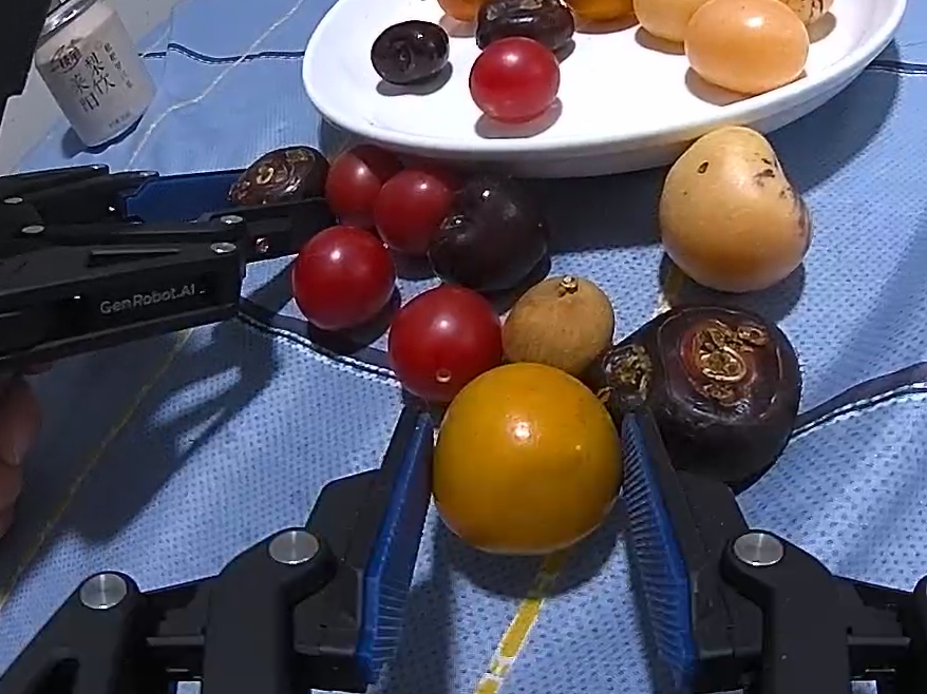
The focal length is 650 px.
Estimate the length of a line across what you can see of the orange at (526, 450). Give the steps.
Real size ≈ 3.6 cm
Edge pixels: (526, 363), (526, 553)
Apparent size = 553 − 363 = 190 px
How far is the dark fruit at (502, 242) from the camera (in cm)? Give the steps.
Real size ≈ 2.8 cm
Edge pixels: (449, 214), (538, 262)
Apparent size = √((538 − 449)² + (262 − 214)²) = 101 px
Depth = focal length × real size ÷ apparent size = 650 × 2.8 ÷ 101 = 18.0 cm
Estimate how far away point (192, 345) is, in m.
0.20
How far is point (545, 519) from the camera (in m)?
0.11
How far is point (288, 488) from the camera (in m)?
0.16
